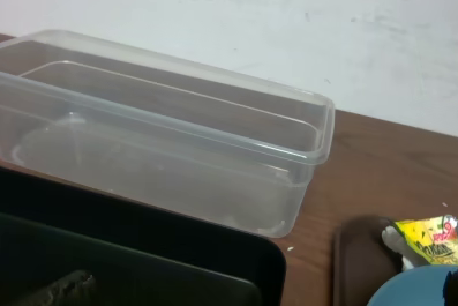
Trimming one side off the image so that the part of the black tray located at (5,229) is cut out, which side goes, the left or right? left
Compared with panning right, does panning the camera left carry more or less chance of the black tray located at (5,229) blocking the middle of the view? more
